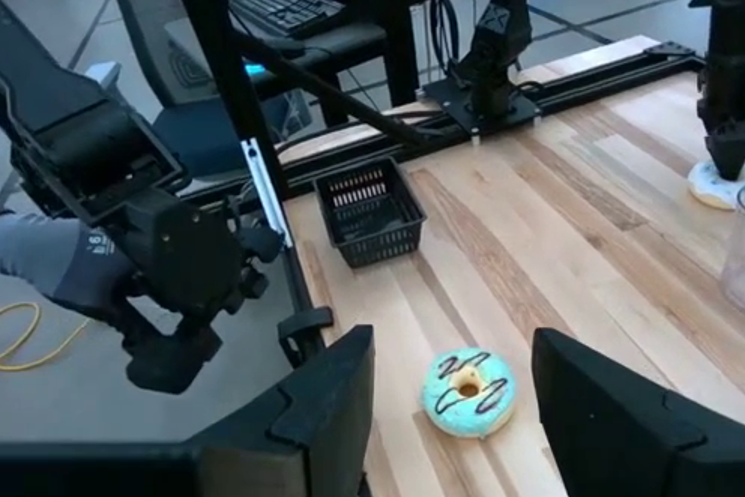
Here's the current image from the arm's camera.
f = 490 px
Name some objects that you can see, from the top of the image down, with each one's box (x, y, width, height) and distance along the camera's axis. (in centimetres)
black plastic basket: [315, 159, 112, 110]; 65.7 cm
blue frosted donut: [422, 348, 95, 90]; 42.9 cm

